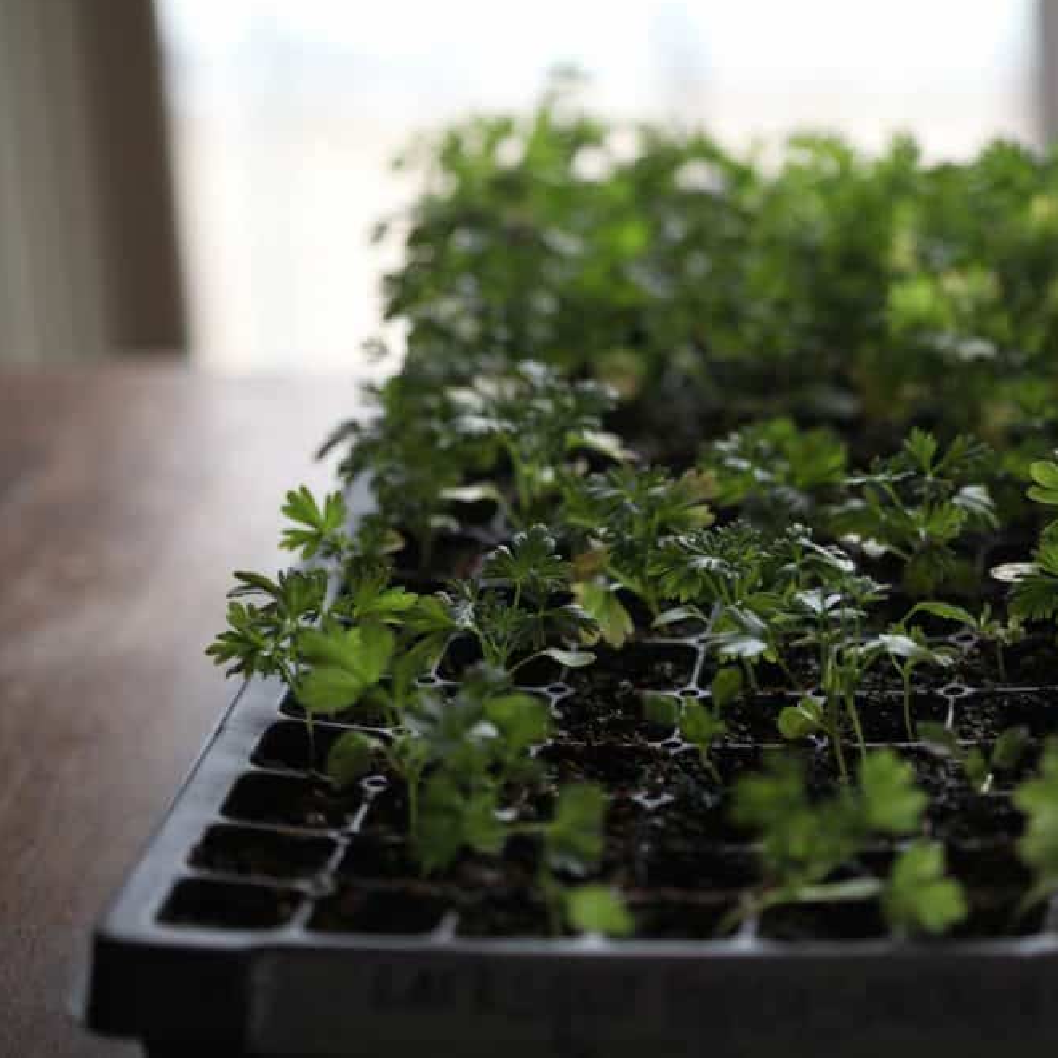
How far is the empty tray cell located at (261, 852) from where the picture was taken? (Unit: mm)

It's roughly 798 mm from the lens.

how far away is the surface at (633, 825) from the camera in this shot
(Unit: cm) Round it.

Approximately 82 cm.

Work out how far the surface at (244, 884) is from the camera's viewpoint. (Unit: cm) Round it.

The depth is 78 cm.

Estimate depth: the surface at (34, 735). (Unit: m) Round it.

It's 1.08 m away.

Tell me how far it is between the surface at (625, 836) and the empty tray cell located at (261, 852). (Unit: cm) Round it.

Roughly 9 cm.

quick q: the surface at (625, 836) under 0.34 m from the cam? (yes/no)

No

